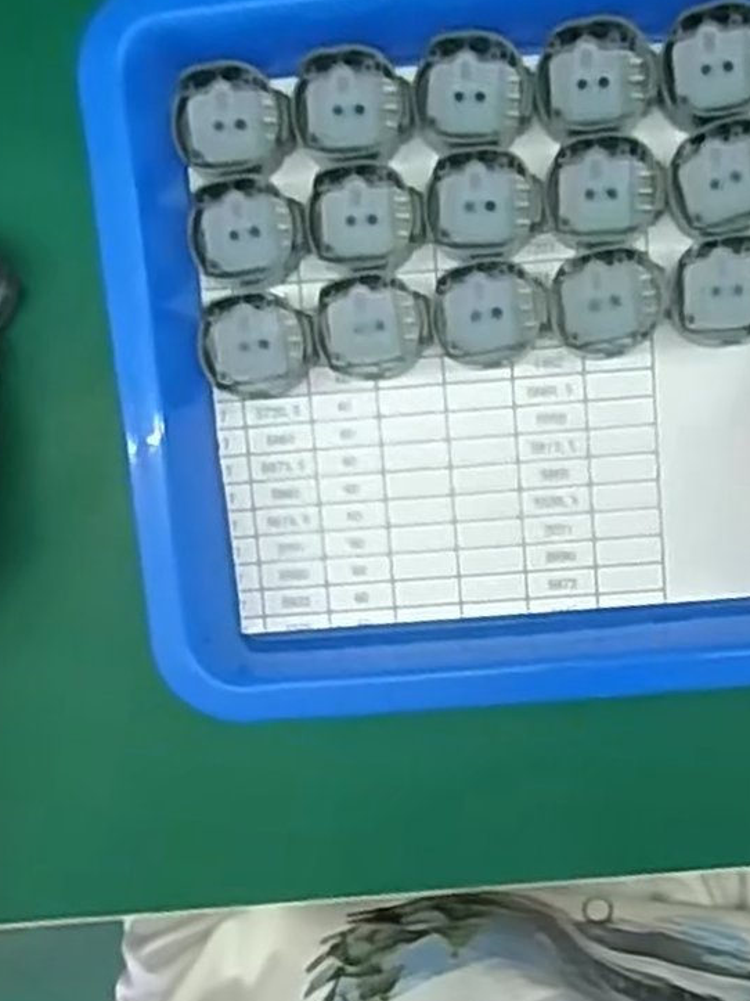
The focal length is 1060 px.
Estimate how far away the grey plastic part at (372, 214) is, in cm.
26.2
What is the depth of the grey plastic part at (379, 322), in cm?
26.6
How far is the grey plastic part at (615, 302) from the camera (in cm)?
26.4
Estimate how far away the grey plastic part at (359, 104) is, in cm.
25.7
